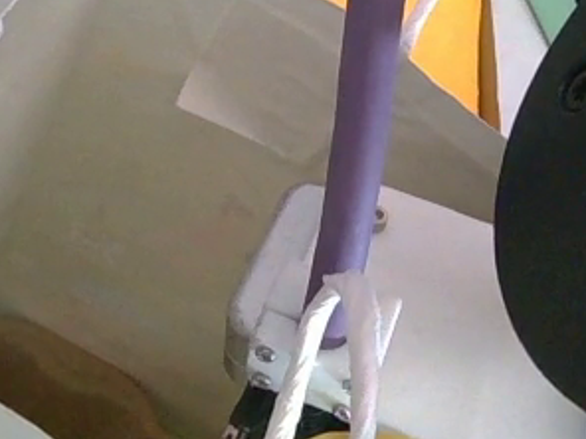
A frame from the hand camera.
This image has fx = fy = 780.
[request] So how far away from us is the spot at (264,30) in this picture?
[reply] 0.214 meters
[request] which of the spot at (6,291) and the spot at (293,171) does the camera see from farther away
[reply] the spot at (6,291)
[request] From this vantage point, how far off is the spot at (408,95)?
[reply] 0.193 meters
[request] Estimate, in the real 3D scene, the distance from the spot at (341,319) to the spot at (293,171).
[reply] 0.125 meters
